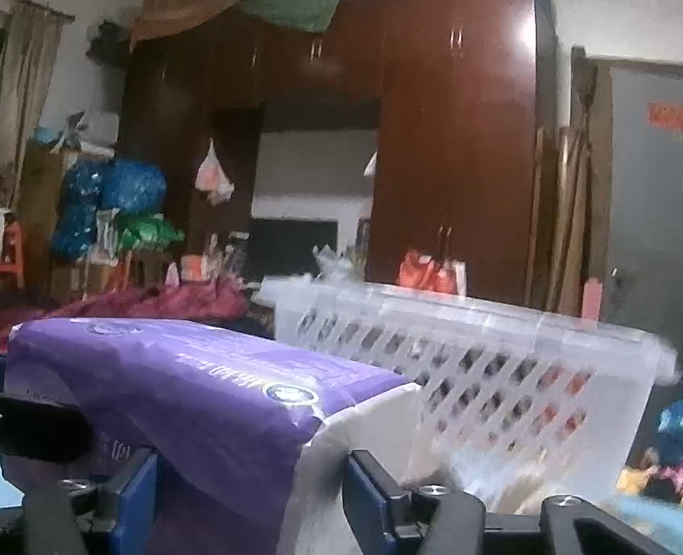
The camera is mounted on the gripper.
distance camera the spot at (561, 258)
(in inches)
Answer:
104.3 inches.
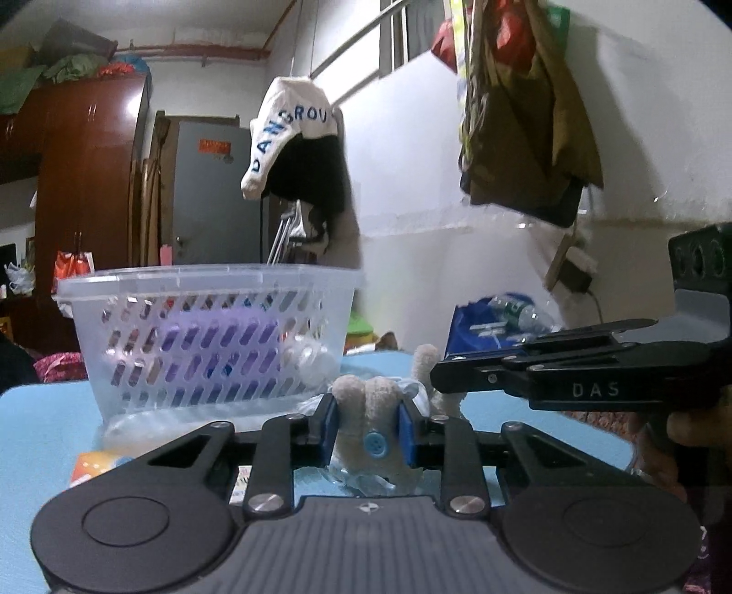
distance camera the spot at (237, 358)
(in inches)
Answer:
10.4 inches.
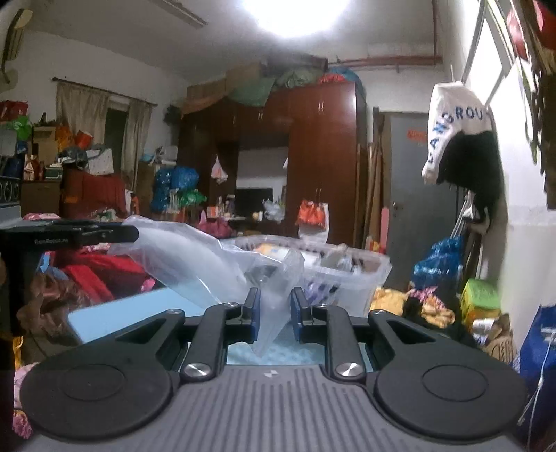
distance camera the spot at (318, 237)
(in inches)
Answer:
100.7 inches.
